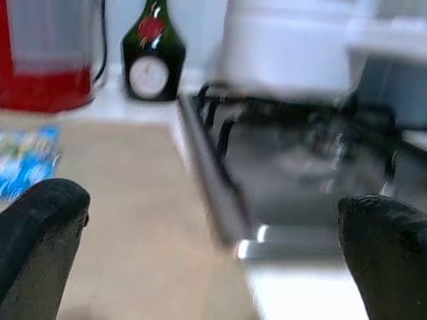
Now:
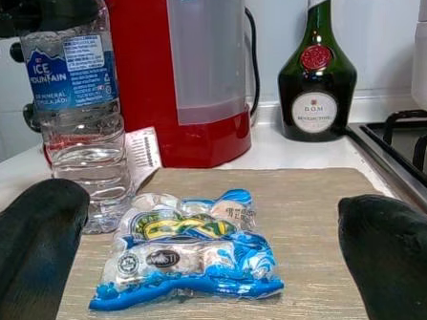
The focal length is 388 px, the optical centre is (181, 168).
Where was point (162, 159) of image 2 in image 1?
[0, 103]
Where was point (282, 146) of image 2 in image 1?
[119, 104]
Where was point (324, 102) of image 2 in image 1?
[157, 69]
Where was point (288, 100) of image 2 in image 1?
[128, 64]
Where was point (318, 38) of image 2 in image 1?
[155, 12]
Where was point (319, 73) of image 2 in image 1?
[154, 42]
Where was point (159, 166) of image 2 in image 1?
out of view
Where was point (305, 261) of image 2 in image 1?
[85, 181]
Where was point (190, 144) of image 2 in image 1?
[26, 93]
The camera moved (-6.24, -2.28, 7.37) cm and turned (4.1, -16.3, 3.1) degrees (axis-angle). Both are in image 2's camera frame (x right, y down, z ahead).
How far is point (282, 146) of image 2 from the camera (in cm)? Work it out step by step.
Match in image 1: (119, 104)
Lens distortion: small
Without the rotation = (119, 104) rotated by (-4.1, 16.3, -3.1) degrees = (228, 133)
Disparity in x = 228 - 282 = -54 px
Pixels from centre = 228 - 181 = 47 px
Depth = (focal length * move right - pixels from centre * move ahead) / disparity = (388 * (-6.24) - 47 * 7.37) / (-54) = (-2421.12 - 346.39) / (-54) = -2767.51 / (-54) = 51.3 cm
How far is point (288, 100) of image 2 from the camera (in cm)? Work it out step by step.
Match in image 1: (128, 64)
Lens distortion: small
Without the rotation = (128, 64) rotated by (-4.1, 16.3, -3.1) degrees = (234, 93)
Disparity in x = 234 - 288 = -54 px
Pixels from centre = 234 - 181 = 53 px
Depth = (focal length * move right - pixels from centre * move ahead) / disparity = (388 * (-6.24) - 53 * 7.37) / (-54) = (-2421.12 - 390.61) / (-54) = -2811.73 / (-54) = 52.1 cm
